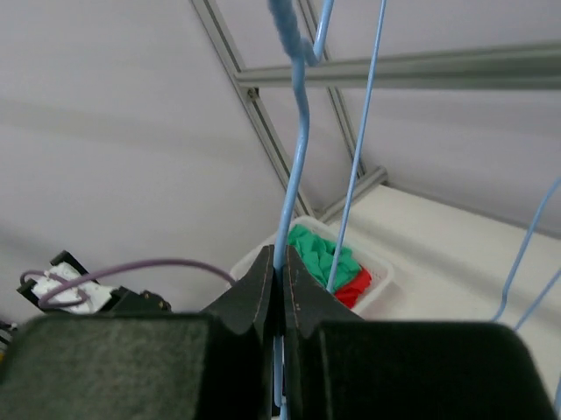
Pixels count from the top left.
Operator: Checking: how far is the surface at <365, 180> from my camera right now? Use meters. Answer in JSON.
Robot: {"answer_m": 1.079}
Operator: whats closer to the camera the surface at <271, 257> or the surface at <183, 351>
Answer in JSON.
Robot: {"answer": "surface at <183, 351>"}
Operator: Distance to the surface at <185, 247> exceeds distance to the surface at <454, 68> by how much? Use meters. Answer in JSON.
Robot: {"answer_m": 0.556}
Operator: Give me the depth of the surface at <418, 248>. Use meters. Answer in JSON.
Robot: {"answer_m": 0.826}
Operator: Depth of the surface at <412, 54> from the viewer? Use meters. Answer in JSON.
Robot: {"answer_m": 0.406}
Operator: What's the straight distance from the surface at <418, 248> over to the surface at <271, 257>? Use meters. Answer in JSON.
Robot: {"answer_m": 0.779}
